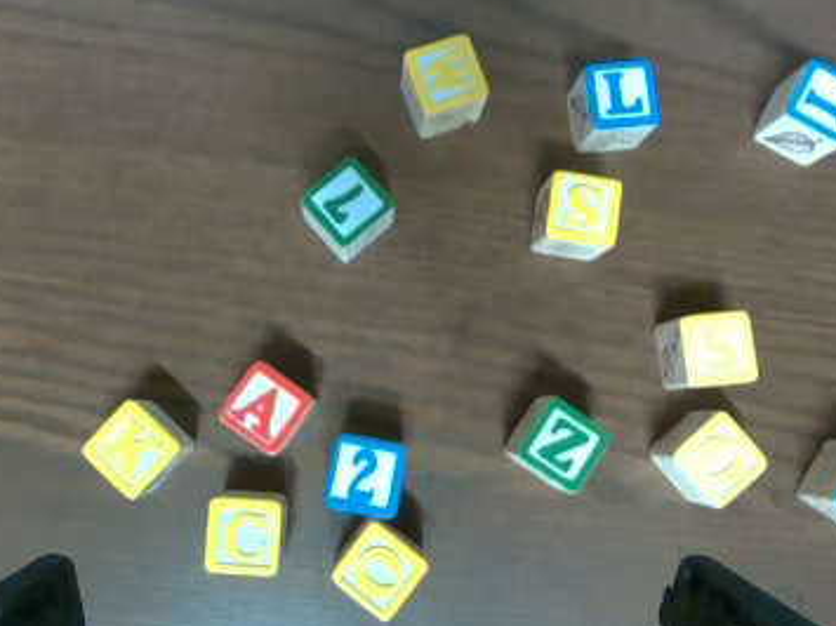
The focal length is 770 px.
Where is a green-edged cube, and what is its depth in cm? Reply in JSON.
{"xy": [347, 201], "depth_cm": 32.6}
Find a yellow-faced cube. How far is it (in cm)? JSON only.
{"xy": [385, 565], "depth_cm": 30.9}
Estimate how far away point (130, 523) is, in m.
0.340
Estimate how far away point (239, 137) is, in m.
0.361
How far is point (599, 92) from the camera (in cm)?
33.3
